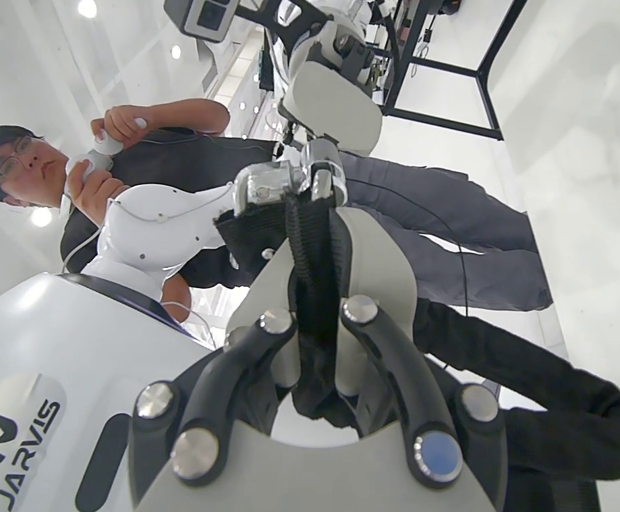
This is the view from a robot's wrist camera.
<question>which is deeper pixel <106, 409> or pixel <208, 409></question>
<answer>pixel <106, 409></answer>
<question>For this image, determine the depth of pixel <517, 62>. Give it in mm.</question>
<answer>468</answer>
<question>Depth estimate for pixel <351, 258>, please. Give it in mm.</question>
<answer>97</answer>
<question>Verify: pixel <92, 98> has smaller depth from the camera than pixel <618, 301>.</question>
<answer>no</answer>
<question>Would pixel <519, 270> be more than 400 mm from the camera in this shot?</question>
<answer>yes</answer>
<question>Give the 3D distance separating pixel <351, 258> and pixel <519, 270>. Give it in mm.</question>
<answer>897</answer>
